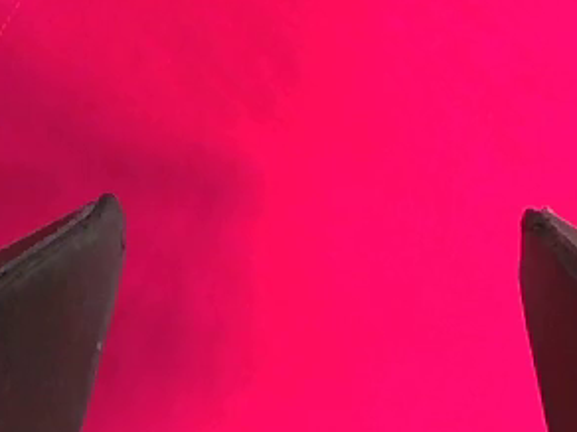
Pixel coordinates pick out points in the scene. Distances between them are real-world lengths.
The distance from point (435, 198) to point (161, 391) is 5in.
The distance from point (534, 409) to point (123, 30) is 10in.
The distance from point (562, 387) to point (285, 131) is 6in.
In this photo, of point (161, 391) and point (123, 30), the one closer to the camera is point (123, 30).
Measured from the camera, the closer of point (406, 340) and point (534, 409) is point (406, 340).
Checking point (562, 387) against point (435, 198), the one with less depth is point (562, 387).
